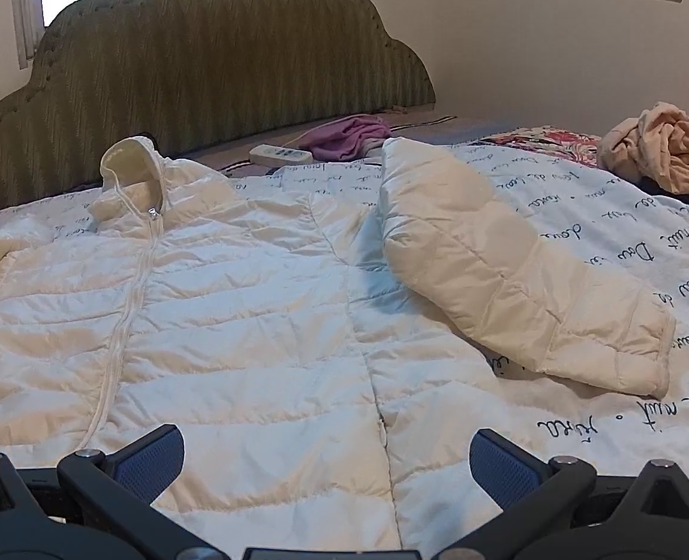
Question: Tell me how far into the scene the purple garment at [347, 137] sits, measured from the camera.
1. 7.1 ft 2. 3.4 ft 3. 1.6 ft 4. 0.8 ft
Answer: 2

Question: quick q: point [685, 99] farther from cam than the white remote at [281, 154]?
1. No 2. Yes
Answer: 2

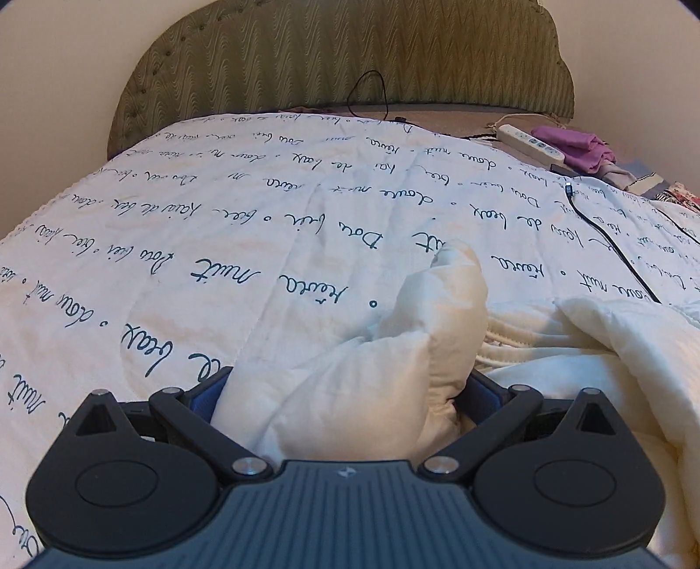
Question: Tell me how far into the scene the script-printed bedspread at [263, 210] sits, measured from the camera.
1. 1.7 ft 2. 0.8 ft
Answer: 2

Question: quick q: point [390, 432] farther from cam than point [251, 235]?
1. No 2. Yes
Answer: 1

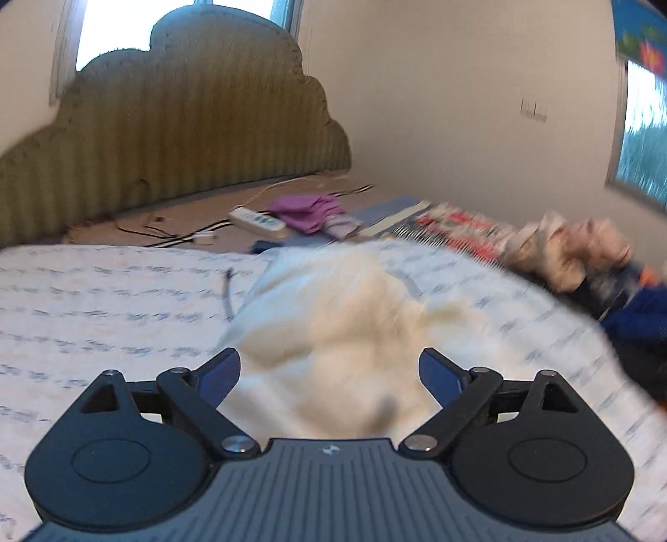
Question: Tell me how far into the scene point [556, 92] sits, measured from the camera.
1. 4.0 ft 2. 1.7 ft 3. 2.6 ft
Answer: 1

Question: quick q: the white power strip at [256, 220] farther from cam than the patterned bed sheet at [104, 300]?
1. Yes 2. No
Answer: 1

